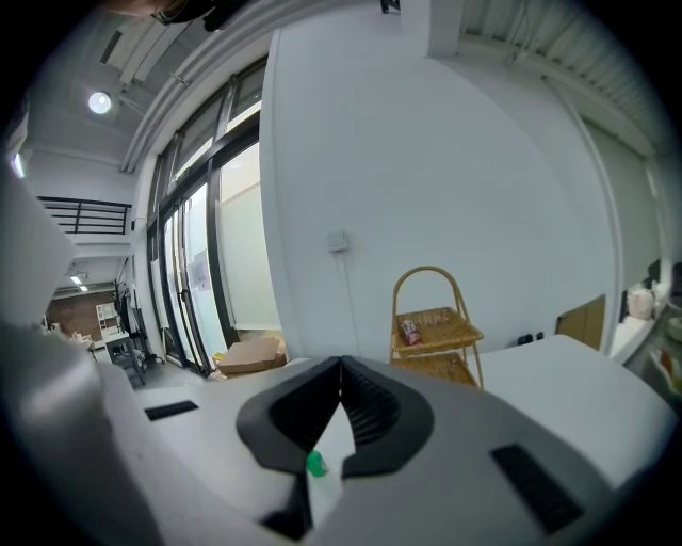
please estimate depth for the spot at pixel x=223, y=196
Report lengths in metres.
1.307
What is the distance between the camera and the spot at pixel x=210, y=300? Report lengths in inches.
54.6
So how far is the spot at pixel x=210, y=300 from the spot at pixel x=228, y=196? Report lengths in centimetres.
106.3
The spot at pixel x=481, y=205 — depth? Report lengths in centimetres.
51.3
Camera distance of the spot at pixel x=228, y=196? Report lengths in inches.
50.5
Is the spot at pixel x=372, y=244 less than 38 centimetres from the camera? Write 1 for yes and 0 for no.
0
